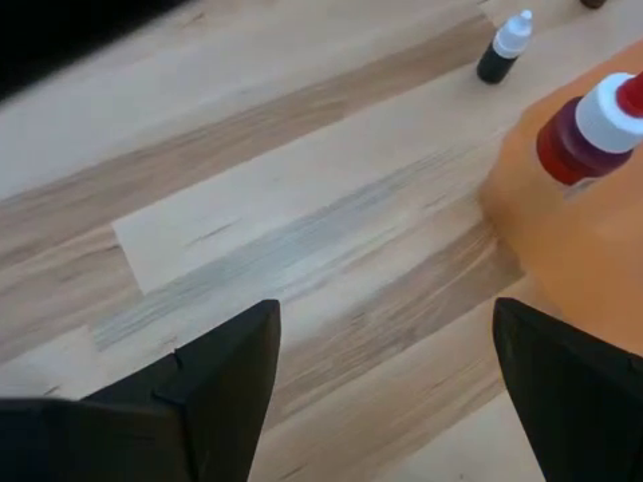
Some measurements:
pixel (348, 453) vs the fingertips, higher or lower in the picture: lower
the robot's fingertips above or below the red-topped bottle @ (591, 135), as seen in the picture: below
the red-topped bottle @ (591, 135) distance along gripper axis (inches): 3.5
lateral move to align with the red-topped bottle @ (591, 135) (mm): right: 90
